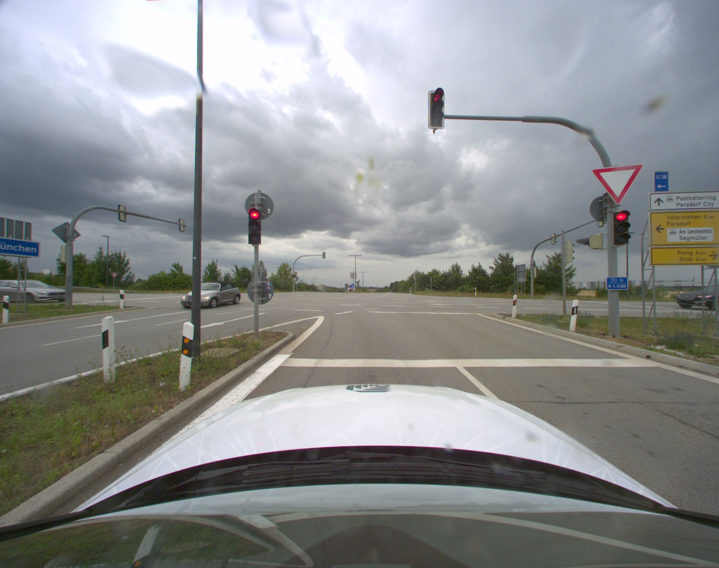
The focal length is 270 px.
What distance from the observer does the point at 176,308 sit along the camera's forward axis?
15.1 metres

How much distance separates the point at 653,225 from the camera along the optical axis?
8490 mm

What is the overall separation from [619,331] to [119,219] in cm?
2566

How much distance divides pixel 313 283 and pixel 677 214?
62639 mm

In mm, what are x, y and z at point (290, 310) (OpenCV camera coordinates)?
(-3883, 1464, 14194)

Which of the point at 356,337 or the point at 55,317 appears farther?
the point at 55,317

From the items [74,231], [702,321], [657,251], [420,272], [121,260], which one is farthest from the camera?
[420,272]

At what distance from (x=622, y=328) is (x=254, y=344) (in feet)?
36.8

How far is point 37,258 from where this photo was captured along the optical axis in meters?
12.9

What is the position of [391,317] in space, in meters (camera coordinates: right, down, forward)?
(1.22, 1.55, 12.05)

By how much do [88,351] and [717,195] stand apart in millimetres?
17888

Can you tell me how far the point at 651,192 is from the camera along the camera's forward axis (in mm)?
8567

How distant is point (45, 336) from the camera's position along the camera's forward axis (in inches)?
312

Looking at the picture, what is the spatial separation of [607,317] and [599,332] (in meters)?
5.25

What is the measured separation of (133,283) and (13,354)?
43.0 meters

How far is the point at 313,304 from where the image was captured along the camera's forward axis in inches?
729

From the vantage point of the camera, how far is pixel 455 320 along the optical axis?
36.3ft

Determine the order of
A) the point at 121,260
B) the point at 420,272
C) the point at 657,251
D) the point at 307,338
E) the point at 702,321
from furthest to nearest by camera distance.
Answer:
the point at 420,272 → the point at 121,260 → the point at 702,321 → the point at 657,251 → the point at 307,338

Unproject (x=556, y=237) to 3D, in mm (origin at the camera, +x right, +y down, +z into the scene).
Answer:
(17921, -4168, 25158)

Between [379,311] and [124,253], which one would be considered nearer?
[379,311]

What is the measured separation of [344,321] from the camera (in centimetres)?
1060

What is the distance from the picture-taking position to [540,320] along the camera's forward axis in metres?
10.0

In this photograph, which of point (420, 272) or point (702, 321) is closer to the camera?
point (702, 321)
